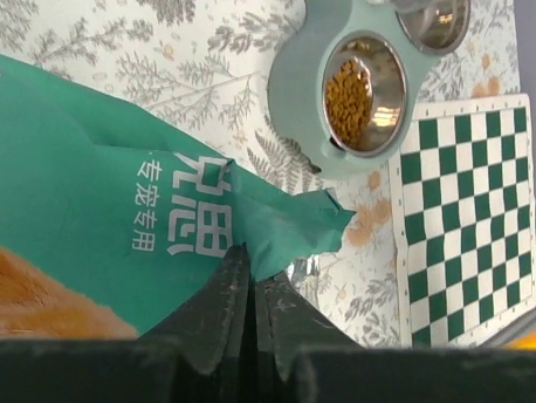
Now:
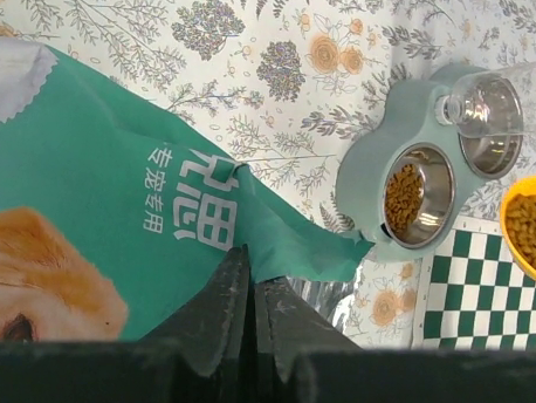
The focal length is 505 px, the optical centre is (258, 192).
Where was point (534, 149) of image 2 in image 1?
[486, 8]
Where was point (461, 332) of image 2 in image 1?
[447, 227]
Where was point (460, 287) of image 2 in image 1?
[436, 181]
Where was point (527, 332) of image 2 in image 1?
[515, 206]
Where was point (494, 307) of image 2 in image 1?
[477, 191]
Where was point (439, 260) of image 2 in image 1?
[407, 159]
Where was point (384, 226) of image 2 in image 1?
[333, 140]
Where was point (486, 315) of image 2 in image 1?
[470, 202]
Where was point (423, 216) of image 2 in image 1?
[376, 116]
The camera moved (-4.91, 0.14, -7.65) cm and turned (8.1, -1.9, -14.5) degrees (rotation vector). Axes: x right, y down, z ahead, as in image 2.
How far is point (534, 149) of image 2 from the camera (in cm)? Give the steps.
Match in image 1: (486, 8)
Lens distortion: small
With the camera's turn undone = (486, 8) rotated by (-8.1, 1.9, 14.5) degrees = (528, 145)
Parallax in x = 528 − 534 = -6 px, too small to triangulate
Depth ≈ 77.9 cm
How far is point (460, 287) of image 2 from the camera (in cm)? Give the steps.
Match in image 1: (436, 181)
Lens distortion: small
With the camera's turn undone = (436, 181) rotated by (-8.1, 1.9, 14.5) degrees = (445, 301)
Parallax in x = 445 − 460 = -15 px
Pixels from centre = 445 − 258 = 187 px
Depth = (focal length × move right − pixels from centre × move ahead) ÷ parallax = (505 × (-4.91) − 187 × (-7.65)) ÷ (-15) = (-2479.55 − (-1430.55)) ÷ (-15) = -1049 ÷ (-15) = 69.9 cm
